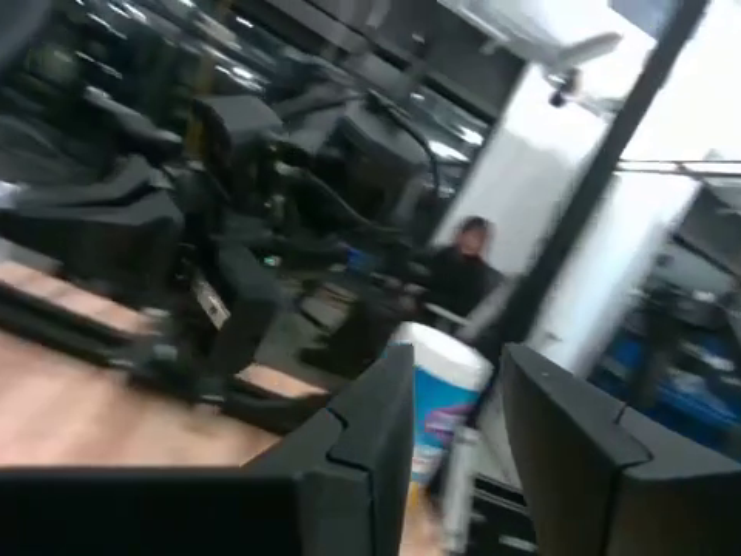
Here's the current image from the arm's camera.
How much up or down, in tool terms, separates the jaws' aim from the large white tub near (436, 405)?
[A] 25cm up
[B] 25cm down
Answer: B
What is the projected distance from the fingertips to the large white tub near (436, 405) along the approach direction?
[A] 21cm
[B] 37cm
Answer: B
